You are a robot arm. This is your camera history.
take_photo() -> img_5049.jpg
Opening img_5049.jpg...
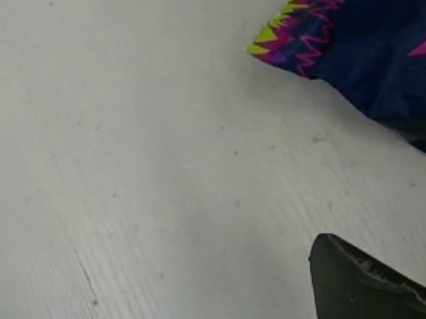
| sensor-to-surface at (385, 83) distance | 25 cm. |
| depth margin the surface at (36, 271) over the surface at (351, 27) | 4 cm. |
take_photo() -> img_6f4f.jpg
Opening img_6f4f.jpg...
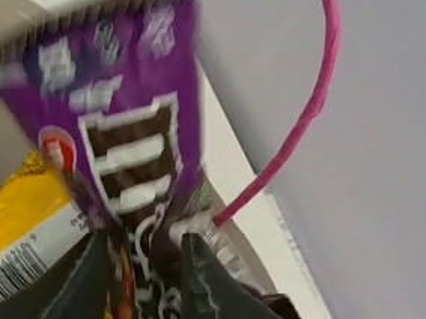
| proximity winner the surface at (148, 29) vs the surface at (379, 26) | The surface at (148, 29). |
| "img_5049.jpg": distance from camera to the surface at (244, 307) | 27 cm. |
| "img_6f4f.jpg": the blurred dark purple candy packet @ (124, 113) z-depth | 12 cm. |
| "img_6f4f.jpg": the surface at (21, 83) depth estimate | 11 cm. |
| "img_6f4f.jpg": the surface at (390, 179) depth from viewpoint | 44 cm. |
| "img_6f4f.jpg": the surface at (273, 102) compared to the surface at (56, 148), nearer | The surface at (56, 148). |
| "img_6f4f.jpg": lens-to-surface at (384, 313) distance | 47 cm. |
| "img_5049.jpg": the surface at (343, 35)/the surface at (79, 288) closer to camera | The surface at (343, 35). |
